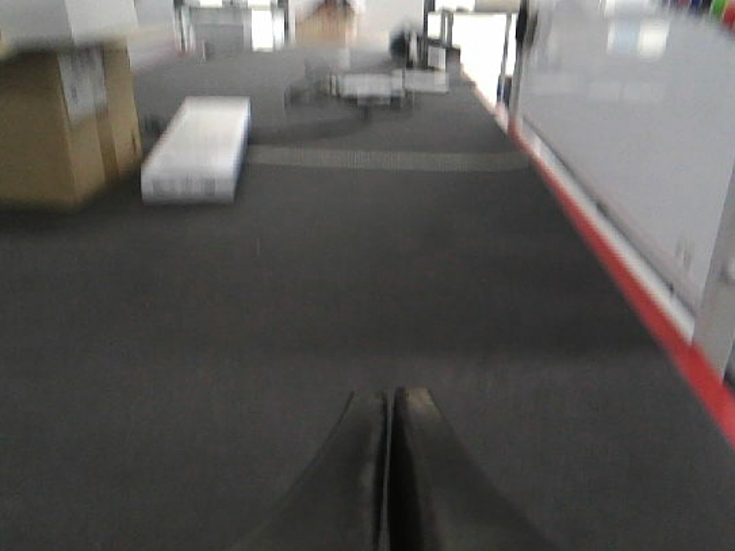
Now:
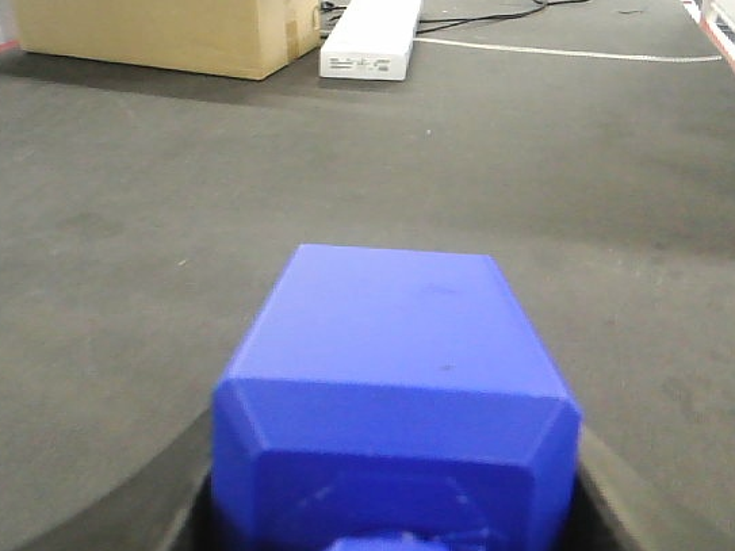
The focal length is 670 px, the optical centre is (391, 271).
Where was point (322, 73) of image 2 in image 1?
[144, 198]
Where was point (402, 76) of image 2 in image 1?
[230, 193]
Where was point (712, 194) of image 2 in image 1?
[530, 291]
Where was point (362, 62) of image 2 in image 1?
[186, 184]
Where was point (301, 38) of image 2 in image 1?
[120, 163]
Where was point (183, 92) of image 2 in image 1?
out of view
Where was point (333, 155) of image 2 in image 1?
[154, 284]
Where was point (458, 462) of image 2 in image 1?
out of view
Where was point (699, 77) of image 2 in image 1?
[510, 179]
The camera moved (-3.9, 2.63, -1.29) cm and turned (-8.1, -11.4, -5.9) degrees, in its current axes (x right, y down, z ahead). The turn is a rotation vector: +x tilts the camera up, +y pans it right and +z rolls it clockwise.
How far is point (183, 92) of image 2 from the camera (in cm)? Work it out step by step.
In image 1: out of view, so can't triangulate
Estimated depth ≈ 102.0 cm
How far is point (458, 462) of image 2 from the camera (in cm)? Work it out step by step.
In image 1: out of view, so can't triangulate
Estimated depth ≈ 8.1 cm
